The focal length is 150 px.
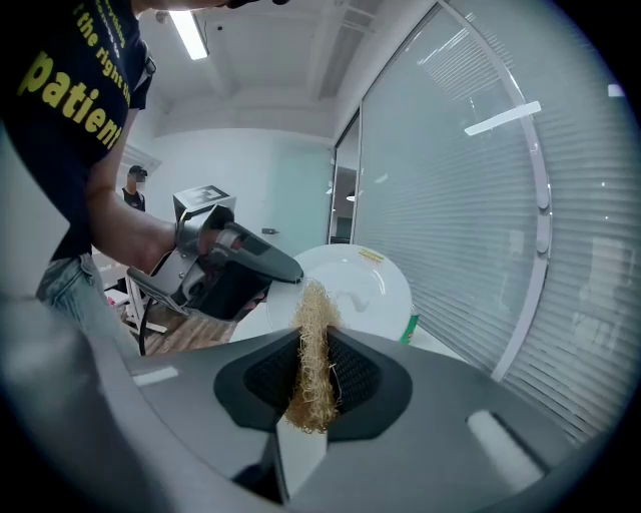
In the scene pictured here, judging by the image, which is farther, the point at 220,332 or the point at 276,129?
the point at 276,129

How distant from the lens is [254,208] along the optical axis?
1.89 meters

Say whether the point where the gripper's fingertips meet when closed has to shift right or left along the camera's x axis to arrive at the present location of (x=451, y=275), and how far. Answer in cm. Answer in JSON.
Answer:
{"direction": "right", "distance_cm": 45.0}

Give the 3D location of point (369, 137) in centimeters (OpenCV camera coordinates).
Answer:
(38.8, -88.6, 96.8)

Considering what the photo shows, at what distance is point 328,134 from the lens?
192.4cm

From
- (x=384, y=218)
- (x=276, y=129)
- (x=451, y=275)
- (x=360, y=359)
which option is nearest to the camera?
(x=360, y=359)

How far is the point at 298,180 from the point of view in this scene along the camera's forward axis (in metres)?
1.94

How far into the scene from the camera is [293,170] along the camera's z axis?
6.247 ft

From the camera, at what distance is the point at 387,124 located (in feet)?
2.42

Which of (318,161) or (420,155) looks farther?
(318,161)

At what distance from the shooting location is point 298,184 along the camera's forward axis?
1.95 m

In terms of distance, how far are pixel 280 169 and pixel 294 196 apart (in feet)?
1.40

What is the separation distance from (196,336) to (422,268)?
6.113 ft

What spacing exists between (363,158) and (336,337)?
1330 millimetres

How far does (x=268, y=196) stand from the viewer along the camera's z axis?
189.5cm

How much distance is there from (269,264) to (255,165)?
2167 mm

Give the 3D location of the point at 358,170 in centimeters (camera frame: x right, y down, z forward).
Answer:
(33.2, -69.2, 116.4)

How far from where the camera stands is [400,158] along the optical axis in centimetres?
66.2

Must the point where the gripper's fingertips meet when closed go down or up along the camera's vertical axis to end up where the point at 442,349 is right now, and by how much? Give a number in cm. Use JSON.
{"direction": "down", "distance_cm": 22.3}

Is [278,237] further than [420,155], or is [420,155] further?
[278,237]

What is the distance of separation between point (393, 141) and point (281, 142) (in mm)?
1715

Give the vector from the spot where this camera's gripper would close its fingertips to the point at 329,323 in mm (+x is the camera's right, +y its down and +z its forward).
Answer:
(15, -1, 0)

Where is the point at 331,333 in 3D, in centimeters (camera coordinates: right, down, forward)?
(0.8, 5.4, 9.4)

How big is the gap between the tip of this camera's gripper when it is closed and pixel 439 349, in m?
0.47

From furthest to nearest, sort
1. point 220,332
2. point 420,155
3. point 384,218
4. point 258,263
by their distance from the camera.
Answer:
point 220,332
point 384,218
point 420,155
point 258,263

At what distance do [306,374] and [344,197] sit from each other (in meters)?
2.24

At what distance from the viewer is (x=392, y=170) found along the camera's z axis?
73.7 cm
